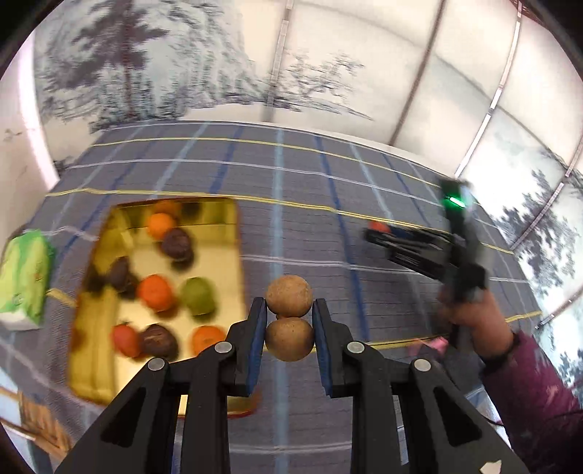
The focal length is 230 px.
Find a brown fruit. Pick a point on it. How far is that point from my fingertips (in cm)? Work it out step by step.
Where the fingertips would meet: at (289, 306), depth ≈ 13.1 cm
Brown fruit: at (288, 296), depth ≈ 10.6 cm
Forward = object depth − fingertip depth = 10.6 − 13.1 = -2.5 cm
Right of the fingertips ≈ -0.1 cm
Down from the fingertips ≈ -1.1 cm
Distance = √(forward² + right² + down²) = √((-2.5)² + (-0.1)² + (-1.1)²) = 2.7 cm
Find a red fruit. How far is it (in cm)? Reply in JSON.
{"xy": [124, 336], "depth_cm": 15.6}
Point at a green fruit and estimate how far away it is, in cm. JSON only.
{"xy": [197, 292], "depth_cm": 20.0}
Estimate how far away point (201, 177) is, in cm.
36.3
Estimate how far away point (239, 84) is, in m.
0.57
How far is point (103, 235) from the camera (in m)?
0.20
